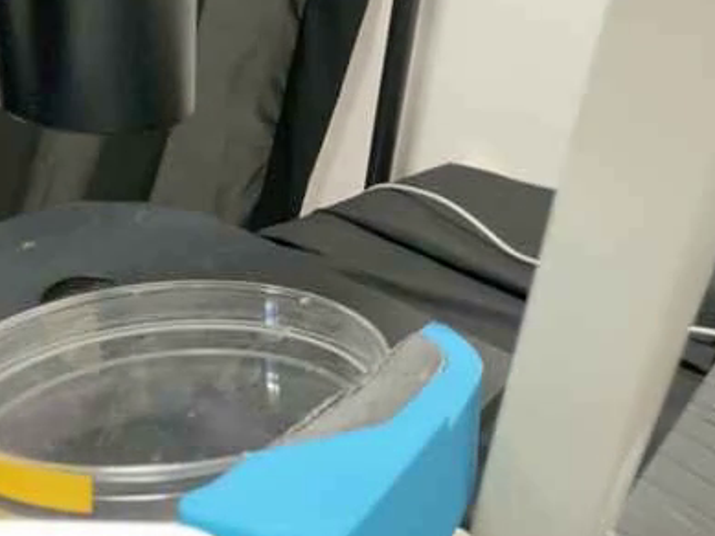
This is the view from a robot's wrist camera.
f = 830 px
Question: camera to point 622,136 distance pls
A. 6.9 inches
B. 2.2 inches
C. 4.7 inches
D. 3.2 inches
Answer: C

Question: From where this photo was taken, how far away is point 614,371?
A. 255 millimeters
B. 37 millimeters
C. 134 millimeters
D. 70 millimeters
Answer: C

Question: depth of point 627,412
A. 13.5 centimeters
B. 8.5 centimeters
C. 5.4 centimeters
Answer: A

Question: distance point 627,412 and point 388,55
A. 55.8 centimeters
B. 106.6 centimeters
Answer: B

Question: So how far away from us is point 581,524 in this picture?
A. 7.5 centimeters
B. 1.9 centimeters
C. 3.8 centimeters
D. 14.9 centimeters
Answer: D

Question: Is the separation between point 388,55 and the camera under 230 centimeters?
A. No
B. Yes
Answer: B

